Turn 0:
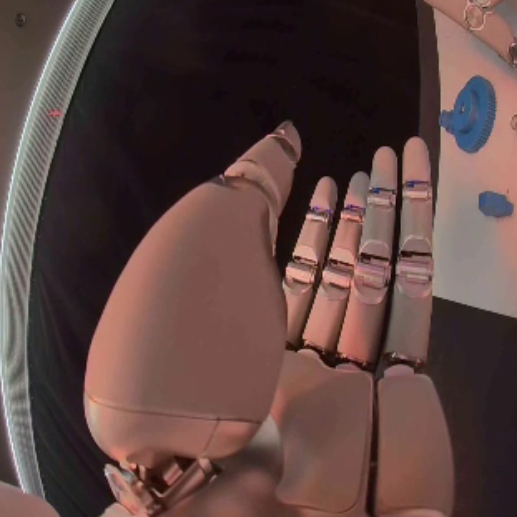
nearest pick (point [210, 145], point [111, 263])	point [210, 145]
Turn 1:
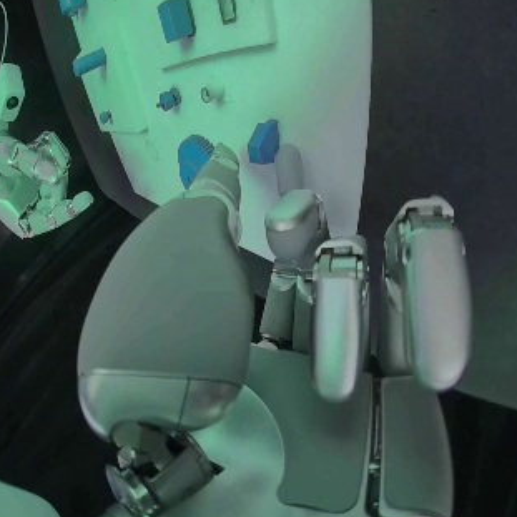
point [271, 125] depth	5.4 inches
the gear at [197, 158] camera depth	7.5 inches
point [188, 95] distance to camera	6.6 inches
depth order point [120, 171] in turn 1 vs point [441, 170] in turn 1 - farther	point [120, 171] in turn 1
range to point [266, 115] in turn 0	25.1 inches
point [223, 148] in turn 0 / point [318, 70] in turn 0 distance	14.6 inches
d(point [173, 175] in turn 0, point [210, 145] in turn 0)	6.3 inches
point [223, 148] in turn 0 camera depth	26.7 inches
